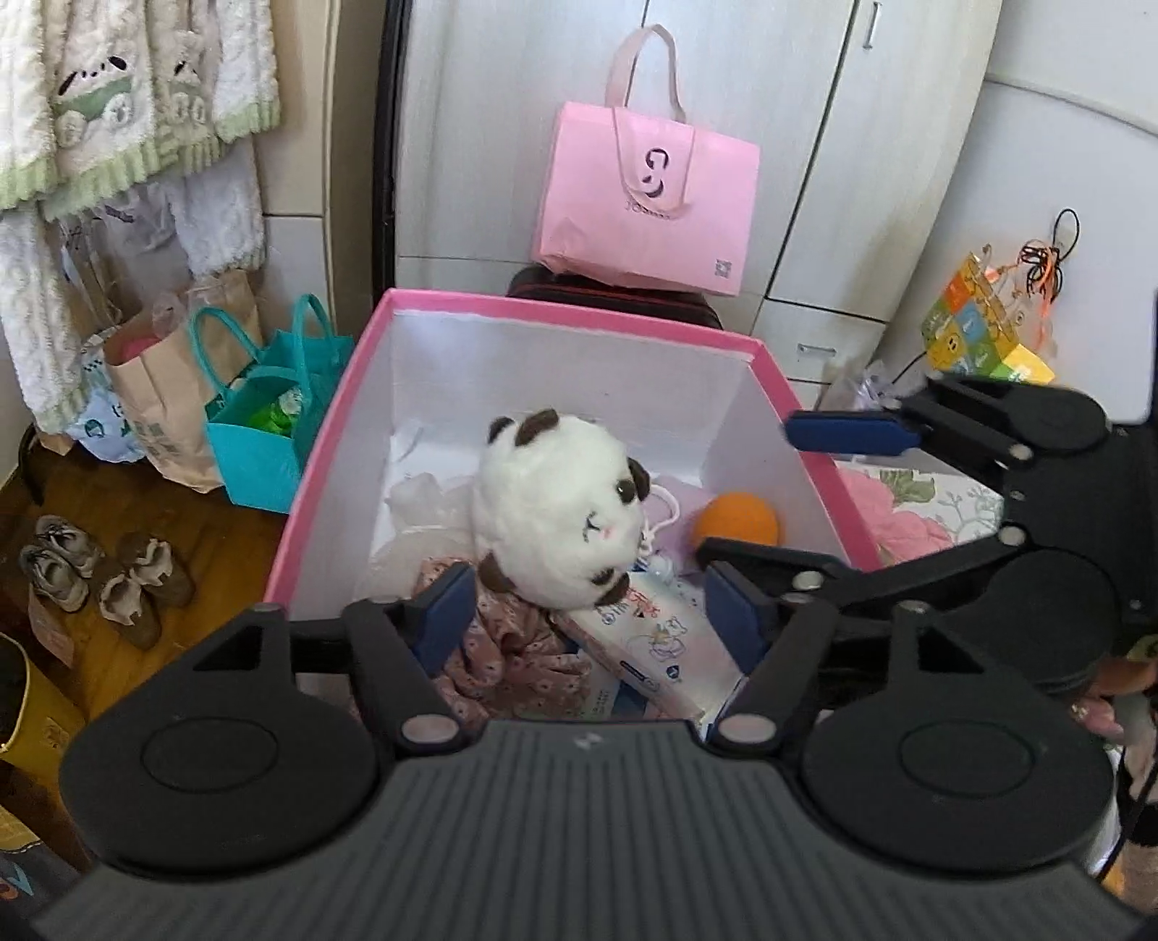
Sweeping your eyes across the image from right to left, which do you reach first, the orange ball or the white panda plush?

the orange ball

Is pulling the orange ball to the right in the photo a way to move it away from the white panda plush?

yes

